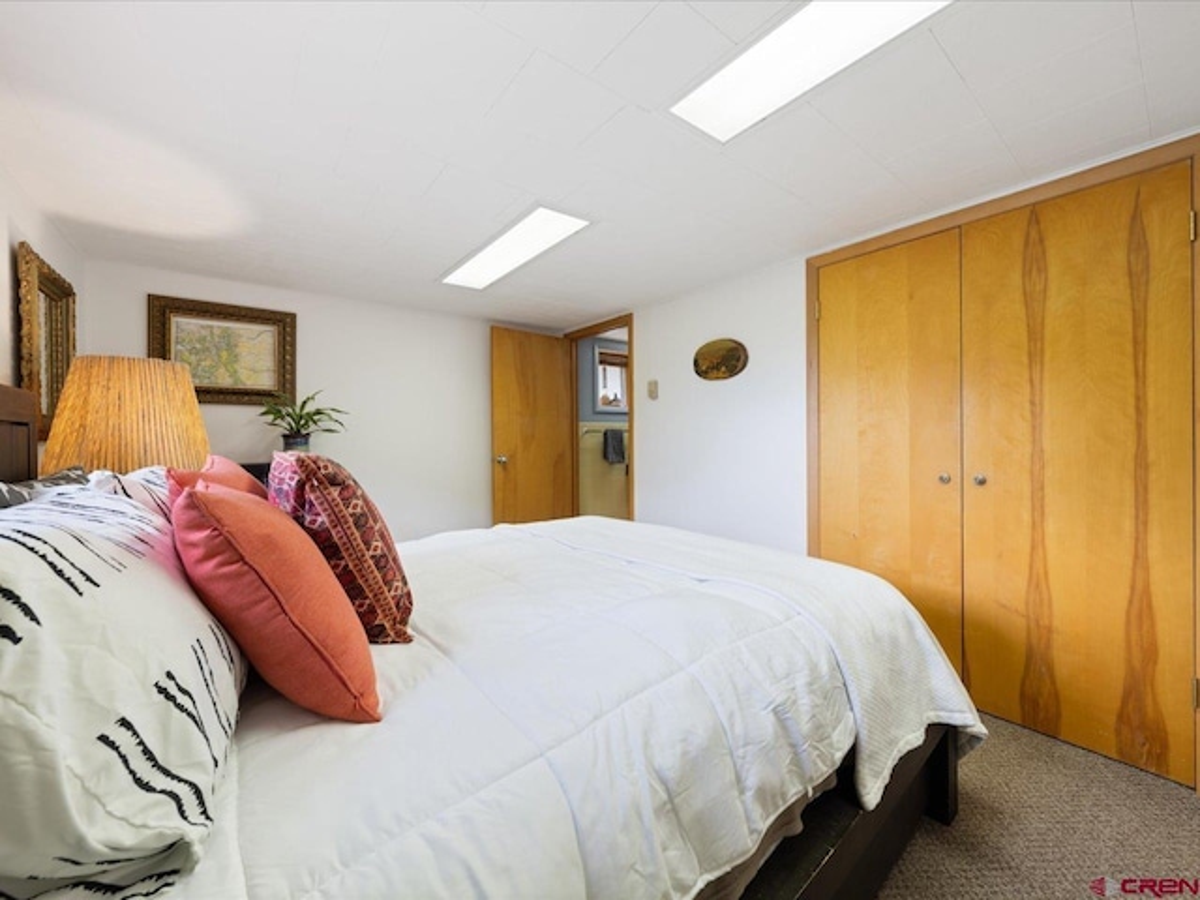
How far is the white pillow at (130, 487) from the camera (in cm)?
109.3
